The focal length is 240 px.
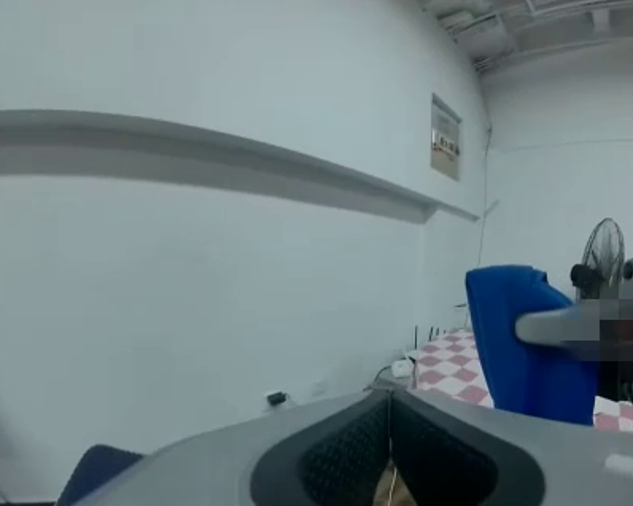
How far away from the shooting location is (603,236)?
0.772 meters

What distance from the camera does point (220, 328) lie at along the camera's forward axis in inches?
37.86

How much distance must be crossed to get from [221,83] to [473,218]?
2087mm

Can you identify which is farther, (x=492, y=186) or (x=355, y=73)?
(x=492, y=186)

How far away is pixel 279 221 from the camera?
1077 mm

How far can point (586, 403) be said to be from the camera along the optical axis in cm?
9.0

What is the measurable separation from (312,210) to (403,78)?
3.186 ft

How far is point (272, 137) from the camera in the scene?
871mm

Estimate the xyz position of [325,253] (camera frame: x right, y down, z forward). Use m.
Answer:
(0.042, 0.003, 1.208)

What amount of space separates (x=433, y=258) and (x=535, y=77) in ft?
6.695

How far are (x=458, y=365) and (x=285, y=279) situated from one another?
31.46 inches

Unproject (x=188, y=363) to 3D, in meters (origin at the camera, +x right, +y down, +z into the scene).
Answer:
(-0.525, 0.418, 0.895)

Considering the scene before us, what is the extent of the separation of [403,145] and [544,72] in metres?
1.836

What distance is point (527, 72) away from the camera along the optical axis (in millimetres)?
1404

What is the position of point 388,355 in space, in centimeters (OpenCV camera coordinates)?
(46.9, 70.7, 149.8)

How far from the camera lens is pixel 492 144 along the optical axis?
1.787m

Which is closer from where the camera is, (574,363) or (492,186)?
(574,363)

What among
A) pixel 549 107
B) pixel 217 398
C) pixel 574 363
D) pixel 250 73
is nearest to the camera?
pixel 574 363

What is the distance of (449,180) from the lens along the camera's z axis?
1.518 metres

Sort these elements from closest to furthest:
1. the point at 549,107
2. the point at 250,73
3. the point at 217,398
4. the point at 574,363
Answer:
the point at 574,363, the point at 250,73, the point at 217,398, the point at 549,107

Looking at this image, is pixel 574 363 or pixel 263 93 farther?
pixel 263 93

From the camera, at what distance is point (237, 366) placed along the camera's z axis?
997mm

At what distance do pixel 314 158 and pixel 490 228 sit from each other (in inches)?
70.01
